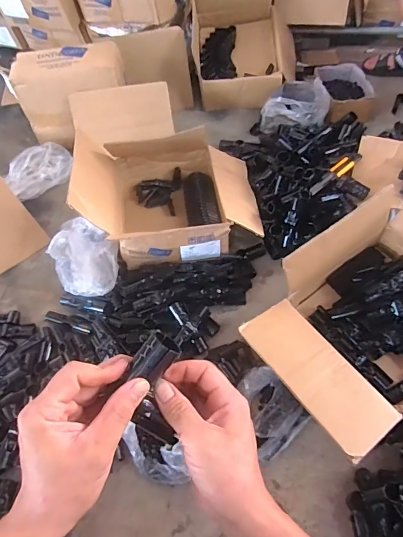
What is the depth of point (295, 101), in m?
1.27
